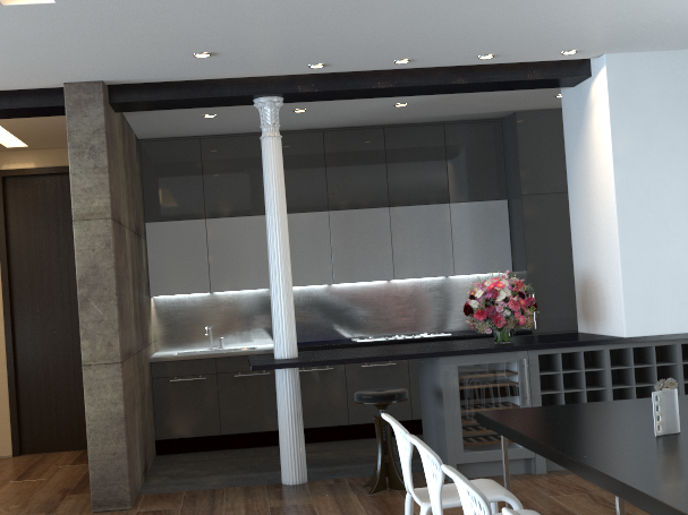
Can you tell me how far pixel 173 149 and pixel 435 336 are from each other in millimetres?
3086

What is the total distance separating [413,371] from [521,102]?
8.76 feet

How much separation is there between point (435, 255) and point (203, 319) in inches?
94.4

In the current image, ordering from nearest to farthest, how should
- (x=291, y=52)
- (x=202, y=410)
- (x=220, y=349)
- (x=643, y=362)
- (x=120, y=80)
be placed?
(x=291, y=52) < (x=120, y=80) < (x=643, y=362) < (x=202, y=410) < (x=220, y=349)

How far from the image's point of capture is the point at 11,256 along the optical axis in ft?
32.1

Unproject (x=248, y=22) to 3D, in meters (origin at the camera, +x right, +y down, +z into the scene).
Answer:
(-0.55, -1.35, 5.75)

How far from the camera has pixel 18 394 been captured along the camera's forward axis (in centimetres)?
974

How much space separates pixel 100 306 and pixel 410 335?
3723 millimetres

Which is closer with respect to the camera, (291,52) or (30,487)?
(291,52)

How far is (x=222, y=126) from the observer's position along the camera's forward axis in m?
9.27

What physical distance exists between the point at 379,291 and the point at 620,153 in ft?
11.4

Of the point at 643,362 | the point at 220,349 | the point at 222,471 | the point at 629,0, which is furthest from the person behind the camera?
the point at 220,349

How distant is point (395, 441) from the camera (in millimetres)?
9117

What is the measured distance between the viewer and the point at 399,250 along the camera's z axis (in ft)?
32.4

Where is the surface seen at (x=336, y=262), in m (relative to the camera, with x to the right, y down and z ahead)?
(-0.08, 0.05, 9.81)

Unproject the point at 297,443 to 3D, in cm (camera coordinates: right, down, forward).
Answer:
(-35, 138, 745)

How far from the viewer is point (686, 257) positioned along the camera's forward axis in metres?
7.41

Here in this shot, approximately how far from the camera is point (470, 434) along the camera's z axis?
285 inches

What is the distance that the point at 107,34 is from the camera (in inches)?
227

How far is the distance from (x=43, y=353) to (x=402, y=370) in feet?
11.6

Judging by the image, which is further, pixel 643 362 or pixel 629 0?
pixel 643 362

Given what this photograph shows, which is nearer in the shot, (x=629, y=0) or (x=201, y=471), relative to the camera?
(x=629, y=0)

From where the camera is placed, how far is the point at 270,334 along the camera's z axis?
397 inches
